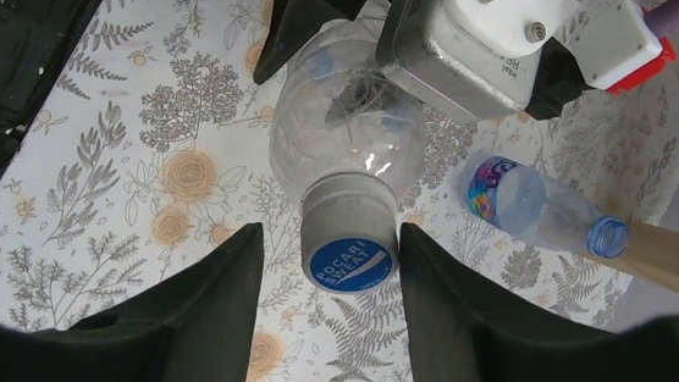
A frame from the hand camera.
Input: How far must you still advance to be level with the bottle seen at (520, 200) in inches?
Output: The bottle seen at (520, 200): 6.3 inches.
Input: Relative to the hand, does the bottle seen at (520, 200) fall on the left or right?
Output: It's right for the bottle seen at (520, 200).
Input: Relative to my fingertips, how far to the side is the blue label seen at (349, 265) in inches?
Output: About 0.2 inches to the right.
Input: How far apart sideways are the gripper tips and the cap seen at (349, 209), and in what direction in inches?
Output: Approximately 0.2 inches to the right.
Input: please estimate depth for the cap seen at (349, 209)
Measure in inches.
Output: Looks like 5.3 inches.
